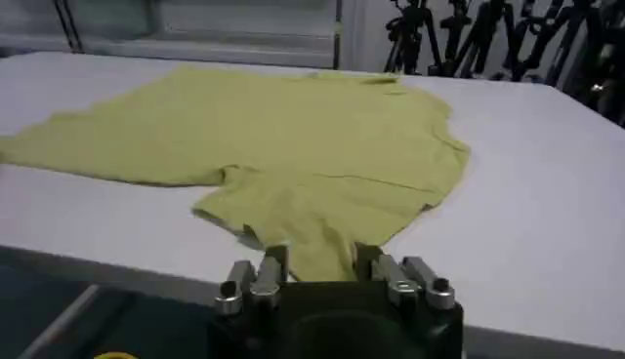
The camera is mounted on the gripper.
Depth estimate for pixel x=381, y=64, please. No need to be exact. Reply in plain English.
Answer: About 1.6m.
